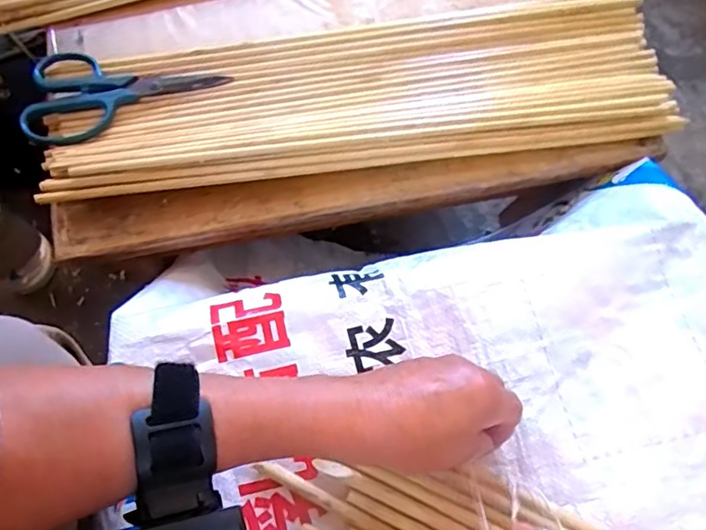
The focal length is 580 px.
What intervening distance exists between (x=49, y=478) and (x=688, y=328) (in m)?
0.406

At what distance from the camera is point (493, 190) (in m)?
0.525

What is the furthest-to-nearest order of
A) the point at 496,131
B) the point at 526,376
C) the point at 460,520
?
the point at 496,131, the point at 526,376, the point at 460,520

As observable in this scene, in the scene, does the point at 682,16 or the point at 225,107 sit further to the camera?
the point at 682,16

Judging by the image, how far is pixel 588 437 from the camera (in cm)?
39.0

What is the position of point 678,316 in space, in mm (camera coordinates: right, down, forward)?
(225, 36, 419)

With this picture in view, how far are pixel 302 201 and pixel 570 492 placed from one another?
0.300 m

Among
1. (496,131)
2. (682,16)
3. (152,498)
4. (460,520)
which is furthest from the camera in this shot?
(682,16)

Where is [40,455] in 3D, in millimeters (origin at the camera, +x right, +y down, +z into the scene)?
(-129, 79, 228)

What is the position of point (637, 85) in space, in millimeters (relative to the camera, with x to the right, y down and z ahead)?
(246, -156, 524)

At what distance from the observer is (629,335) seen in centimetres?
41.3

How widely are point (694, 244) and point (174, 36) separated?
49.1cm

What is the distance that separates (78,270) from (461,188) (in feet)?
1.592

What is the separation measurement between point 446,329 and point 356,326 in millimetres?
63

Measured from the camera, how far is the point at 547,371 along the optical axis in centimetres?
40.0

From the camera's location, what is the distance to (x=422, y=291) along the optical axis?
1.364 ft

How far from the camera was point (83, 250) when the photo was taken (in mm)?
476

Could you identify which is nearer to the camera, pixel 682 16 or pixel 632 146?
pixel 632 146

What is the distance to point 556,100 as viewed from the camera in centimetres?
51.7

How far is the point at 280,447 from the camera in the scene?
0.273m

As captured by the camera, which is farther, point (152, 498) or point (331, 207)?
point (331, 207)

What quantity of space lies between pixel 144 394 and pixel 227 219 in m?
0.253

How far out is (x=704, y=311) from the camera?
420mm
